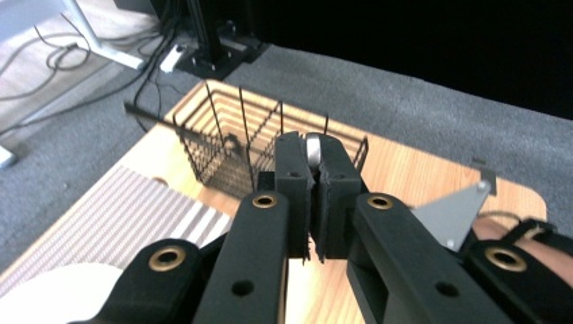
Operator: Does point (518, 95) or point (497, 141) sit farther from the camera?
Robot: point (497, 141)
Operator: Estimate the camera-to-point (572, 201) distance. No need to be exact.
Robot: about 109 cm
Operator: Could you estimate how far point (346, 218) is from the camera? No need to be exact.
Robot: about 9 cm
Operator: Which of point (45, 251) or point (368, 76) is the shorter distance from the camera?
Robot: point (45, 251)
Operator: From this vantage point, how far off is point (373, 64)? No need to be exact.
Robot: about 128 cm
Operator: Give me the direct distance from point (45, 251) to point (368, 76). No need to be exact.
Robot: about 147 cm
